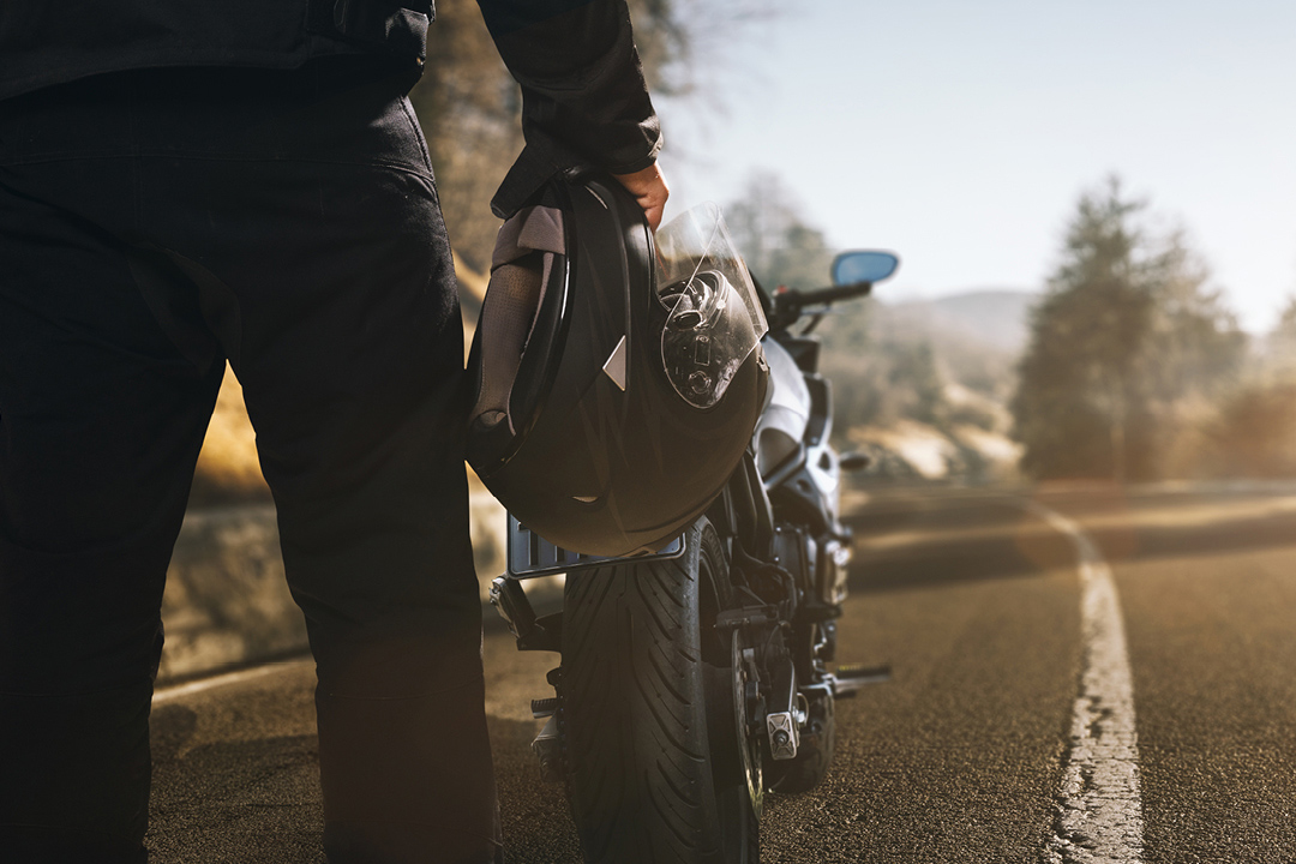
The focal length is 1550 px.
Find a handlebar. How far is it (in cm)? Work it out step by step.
Position in the image: (815, 297)
Opposite edges: (772, 316), (873, 283)
Apparent span = sqrt((873 - 772)**2 + (316 - 283)**2) = 106 px
Actual span ~ 21.6 cm
Distance = focal length * actual span / apparent span = 1550 * 21.6 / 106 = 315.8 cm
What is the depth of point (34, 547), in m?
1.83
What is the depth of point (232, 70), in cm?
182.1
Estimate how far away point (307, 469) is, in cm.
185.4
